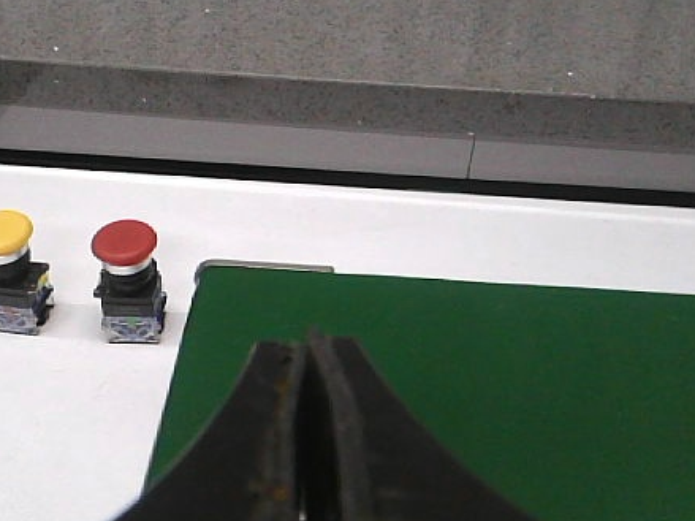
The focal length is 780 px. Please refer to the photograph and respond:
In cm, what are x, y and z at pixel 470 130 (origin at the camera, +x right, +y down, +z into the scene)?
(9.4, -9.9, 59.9)

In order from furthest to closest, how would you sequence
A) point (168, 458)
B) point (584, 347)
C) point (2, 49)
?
1. point (2, 49)
2. point (584, 347)
3. point (168, 458)

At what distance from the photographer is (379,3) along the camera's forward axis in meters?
0.684

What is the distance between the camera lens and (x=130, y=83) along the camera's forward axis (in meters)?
0.584

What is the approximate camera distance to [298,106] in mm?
591

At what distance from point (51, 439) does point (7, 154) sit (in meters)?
0.301

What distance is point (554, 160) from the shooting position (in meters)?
0.616

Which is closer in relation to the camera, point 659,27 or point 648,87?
point 648,87

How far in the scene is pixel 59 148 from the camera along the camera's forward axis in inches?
24.88

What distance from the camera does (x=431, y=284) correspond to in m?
0.448

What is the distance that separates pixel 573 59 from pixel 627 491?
37.1 cm

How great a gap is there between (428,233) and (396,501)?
53.1 cm

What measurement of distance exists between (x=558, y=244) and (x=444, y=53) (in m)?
0.173

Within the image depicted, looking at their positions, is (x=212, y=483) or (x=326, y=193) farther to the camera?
(x=326, y=193)

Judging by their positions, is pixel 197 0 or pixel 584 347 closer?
pixel 584 347

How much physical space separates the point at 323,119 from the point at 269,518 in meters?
0.546

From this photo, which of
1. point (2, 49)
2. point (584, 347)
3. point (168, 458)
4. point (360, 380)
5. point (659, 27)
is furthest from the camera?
point (659, 27)

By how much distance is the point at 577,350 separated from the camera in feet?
1.364

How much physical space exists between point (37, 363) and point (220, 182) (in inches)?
8.58

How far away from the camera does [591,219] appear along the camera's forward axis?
0.622m

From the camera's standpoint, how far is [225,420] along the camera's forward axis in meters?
0.088

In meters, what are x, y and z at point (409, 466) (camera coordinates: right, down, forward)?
(0.006, 0.020, 0.077)

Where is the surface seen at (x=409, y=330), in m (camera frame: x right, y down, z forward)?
(0.033, 0.037, 0.420)
